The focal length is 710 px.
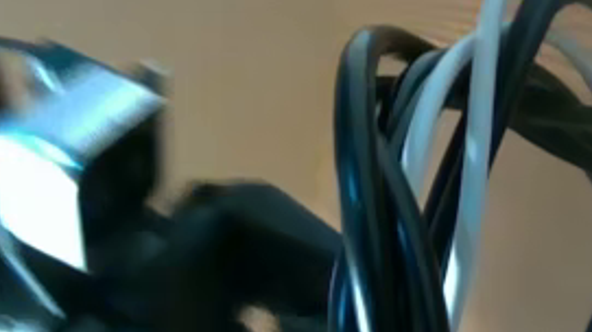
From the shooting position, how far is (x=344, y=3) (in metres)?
0.863

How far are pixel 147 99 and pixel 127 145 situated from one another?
14 mm

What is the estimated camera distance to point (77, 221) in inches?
7.80

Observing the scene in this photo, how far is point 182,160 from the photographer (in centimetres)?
87.4

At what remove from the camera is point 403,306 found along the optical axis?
8.8 cm

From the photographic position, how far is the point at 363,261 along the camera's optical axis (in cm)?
8.9

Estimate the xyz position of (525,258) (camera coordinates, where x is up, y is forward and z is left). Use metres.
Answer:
(-0.059, 0.439, -0.148)

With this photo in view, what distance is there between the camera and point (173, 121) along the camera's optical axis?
2.809ft

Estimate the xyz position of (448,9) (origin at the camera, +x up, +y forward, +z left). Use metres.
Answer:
(0.127, 0.587, -0.127)

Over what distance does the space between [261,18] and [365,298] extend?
0.797 metres

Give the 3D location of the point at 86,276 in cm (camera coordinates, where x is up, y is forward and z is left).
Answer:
(-3.2, 21.1, 6.0)

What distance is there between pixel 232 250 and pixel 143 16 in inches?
24.39

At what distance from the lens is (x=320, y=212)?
904 millimetres

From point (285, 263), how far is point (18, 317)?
8.6cm

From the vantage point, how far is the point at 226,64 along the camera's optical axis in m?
0.862

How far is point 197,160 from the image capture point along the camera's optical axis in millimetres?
882
